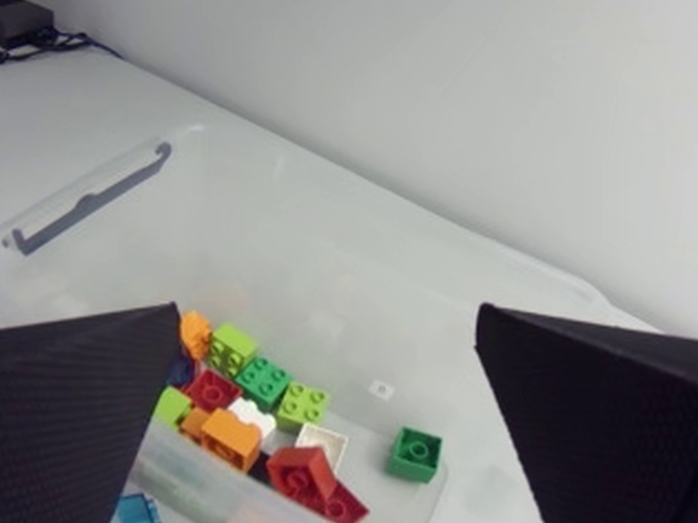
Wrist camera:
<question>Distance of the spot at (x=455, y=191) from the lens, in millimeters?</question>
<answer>Its depth is about 595 mm.</answer>
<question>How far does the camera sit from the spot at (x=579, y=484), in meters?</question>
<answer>It's roughly 0.067 m from the lens.</answer>
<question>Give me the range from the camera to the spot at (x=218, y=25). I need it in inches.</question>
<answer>That's 25.4 in.</answer>
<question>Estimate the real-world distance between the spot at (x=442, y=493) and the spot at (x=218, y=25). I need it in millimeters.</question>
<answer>I get 643 mm.</answer>
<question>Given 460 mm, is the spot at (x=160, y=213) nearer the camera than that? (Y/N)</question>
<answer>Y</answer>
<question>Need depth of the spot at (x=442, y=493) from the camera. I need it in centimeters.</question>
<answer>33.6 cm.</answer>
